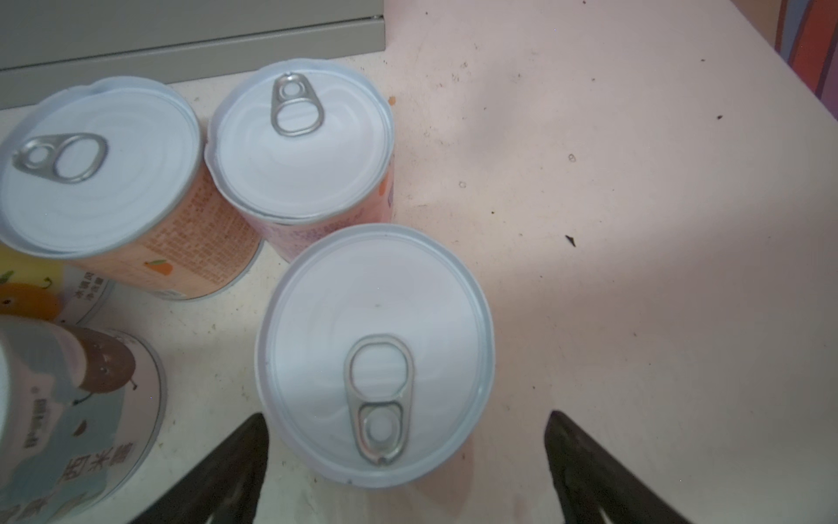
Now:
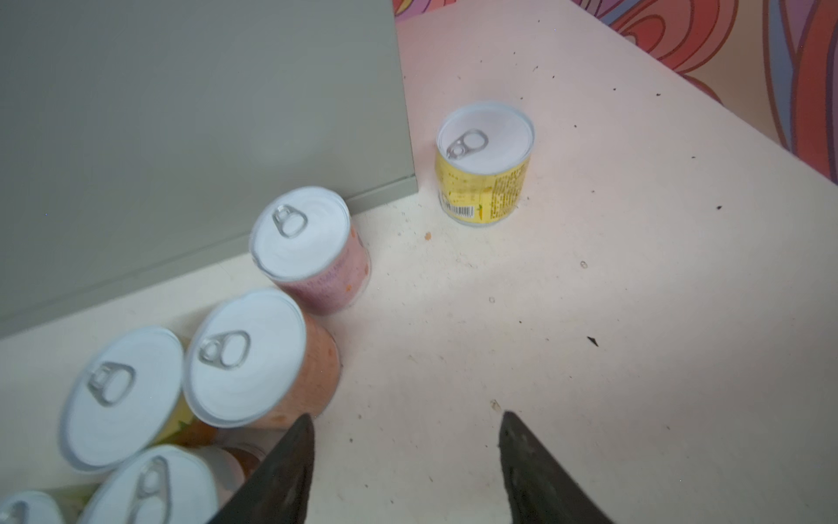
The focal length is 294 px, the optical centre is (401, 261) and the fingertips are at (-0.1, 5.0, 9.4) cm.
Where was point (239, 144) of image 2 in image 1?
out of view
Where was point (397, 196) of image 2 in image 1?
[359, 49]
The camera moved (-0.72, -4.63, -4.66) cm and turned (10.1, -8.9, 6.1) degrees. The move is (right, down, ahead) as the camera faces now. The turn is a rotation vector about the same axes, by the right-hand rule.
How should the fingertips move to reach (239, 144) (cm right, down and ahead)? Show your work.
Match in image 1: out of view, so can't triangulate
Estimated depth ~ 20.3 cm
Right of the camera ~ -11.2 cm
Down from the camera ~ -7.6 cm
Offset = (right, down, depth) - fingertips = (-11.2, -7.6, 20.3) - (-0.1, 5.0, 9.4) = (-11.1, -12.6, 10.9) cm
Would the fingertips close on that exact spot? no
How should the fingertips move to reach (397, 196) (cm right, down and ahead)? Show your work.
Match in image 1: (359, 49)
Lens distortion: small
With the camera's turn undone = (359, 49) rotated by (-10.1, 8.9, -6.1) degrees = (390, 124)
Shift in y = 124 - 196 = -72 px
Pixels from centre = 124 - 261 = -137 px
Depth = (focal length * move down - pixels from centre * move ahead) / shift = (294 * (-4.63) - (-137) * (-4.66)) / (-72) = (-1361.22 - 638.42) / (-72) = -1999.64 / (-72) = 27.8 cm
Right of the camera ~ -0.4 cm
Down from the camera ~ -5.8 cm
Offset = (right, down, depth) - fingertips = (-0.4, -5.8, 27.8) - (-0.1, 5.0, 9.4) = (-0.3, -10.8, 18.4) cm
Would the fingertips close on that exact spot? no
